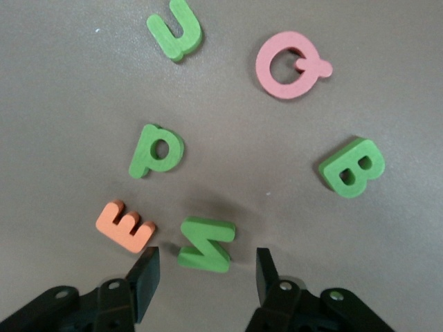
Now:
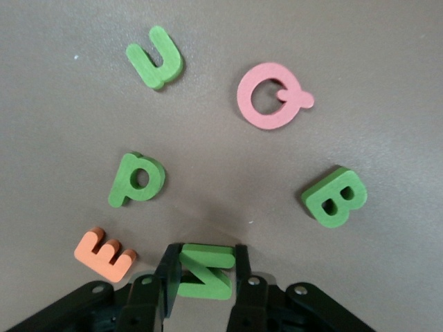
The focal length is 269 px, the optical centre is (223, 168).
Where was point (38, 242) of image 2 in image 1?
[61, 214]
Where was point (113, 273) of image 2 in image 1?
[134, 244]
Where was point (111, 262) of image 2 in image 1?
[131, 233]
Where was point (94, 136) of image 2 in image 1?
[115, 109]
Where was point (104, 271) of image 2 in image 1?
[125, 242]
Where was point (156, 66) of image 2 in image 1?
[176, 36]
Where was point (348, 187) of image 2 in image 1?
[366, 157]
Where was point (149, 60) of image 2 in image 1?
[169, 31]
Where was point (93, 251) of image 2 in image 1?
[113, 222]
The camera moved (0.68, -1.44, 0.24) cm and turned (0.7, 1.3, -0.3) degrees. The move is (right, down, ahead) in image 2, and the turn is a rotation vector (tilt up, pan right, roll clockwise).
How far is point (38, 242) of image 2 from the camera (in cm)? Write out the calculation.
In image 1: (61, 214)
Lens distortion: small
With the camera's turn undone = (61, 214) rotated by (-0.7, -1.3, 0.3) degrees = (52, 217)
Disparity in y = 217 - 242 = -25 px
Pixels from centre = 217 - 168 = 49 px
Depth = (focal length × move down - pixels from centre × move ahead) / disparity = (269 × (-1.44) - 49 × 0.24) / (-25) = (-387.36 - 11.76) / (-25) = -399.12 / (-25) = 16.0 cm
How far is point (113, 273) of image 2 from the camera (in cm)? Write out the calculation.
In image 1: (134, 244)
Lens distortion: small
With the camera's turn undone = (134, 244) rotated by (-0.7, -1.3, 0.3) degrees = (126, 248)
Disparity in y = 248 - 273 = -25 px
Pixels from centre = 248 - 168 = 80 px
Depth = (focal length × move down - pixels from centre × move ahead) / disparity = (269 × (-1.44) - 80 × 0.24) / (-25) = (-387.36 - 19.2) / (-25) = -406.56 / (-25) = 16.3 cm
